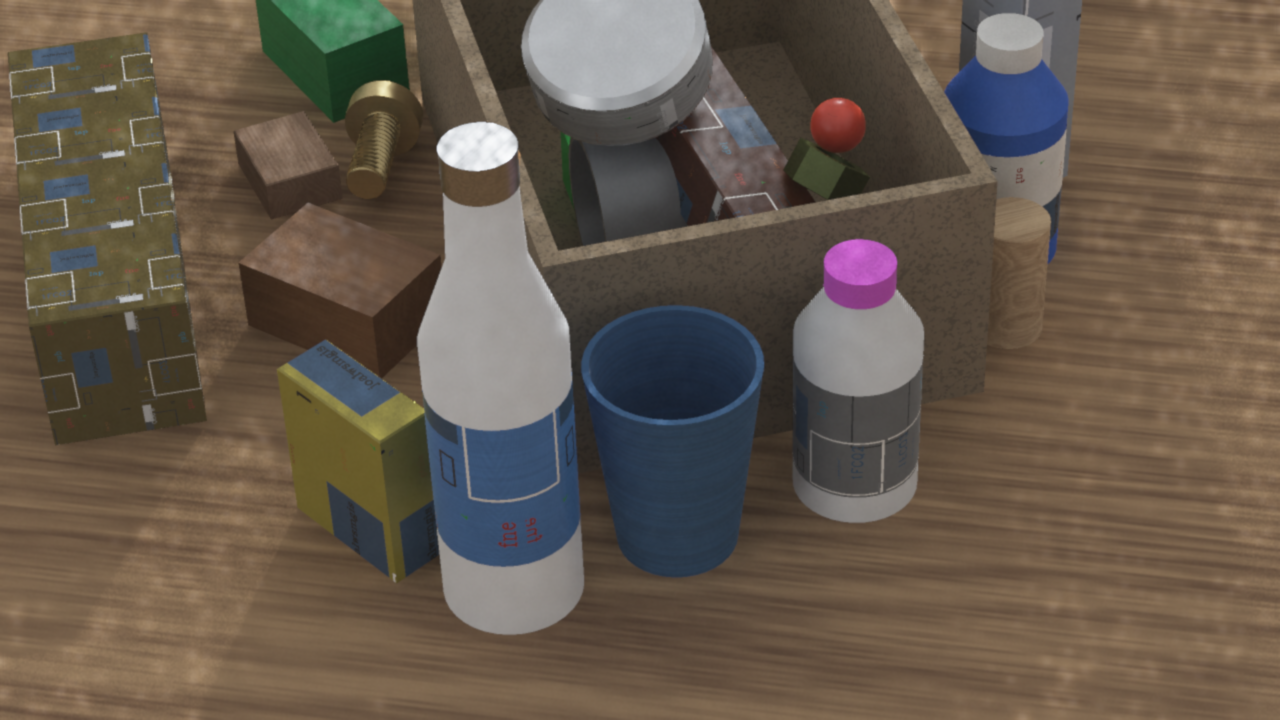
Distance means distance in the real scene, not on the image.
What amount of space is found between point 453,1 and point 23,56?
22.4 cm

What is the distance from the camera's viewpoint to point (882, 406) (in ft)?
3.93

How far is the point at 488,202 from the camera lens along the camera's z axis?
106.5 centimetres

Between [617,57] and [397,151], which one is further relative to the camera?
[397,151]

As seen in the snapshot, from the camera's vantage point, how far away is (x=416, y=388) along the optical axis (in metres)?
1.31

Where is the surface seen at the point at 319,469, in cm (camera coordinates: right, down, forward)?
(-13.7, 4.7, 121.9)

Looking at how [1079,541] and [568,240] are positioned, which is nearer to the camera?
[1079,541]

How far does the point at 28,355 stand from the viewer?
1.34 m

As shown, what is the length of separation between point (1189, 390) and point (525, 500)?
1.098 ft

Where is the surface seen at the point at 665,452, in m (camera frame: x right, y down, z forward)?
(0.010, 0.037, 1.157)

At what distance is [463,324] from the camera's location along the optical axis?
1097mm

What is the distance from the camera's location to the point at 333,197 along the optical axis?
4.662 feet

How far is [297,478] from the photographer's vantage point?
4.069ft

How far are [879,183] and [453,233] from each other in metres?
0.35

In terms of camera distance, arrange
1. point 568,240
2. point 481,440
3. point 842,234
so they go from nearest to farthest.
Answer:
point 481,440, point 842,234, point 568,240

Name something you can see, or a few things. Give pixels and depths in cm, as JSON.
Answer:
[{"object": "block", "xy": [288, 164], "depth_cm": 141.1}, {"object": "box", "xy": [360, 459], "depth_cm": 118.5}]

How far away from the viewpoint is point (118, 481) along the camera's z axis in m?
1.27

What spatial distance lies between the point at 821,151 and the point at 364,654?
0.31m
